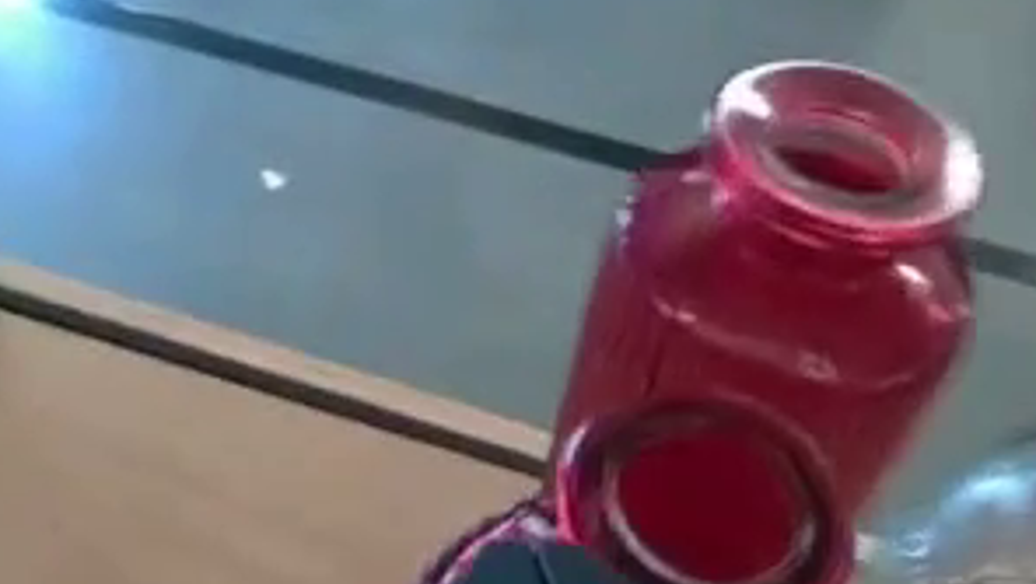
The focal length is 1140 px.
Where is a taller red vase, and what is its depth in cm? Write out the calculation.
Position in the image: (778, 302)
Edge pixels: (615, 234), (963, 328)
Size in the image = sqrt((963 - 615)**2 + (328 - 234)**2) = 360 px
Actual size ~ 4.8 cm
Depth = focal length * actual size / size in the image = 1140 * 4.8 / 360 = 15.2 cm
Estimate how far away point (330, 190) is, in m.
1.723
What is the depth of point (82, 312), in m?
0.337
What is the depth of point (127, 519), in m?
0.253
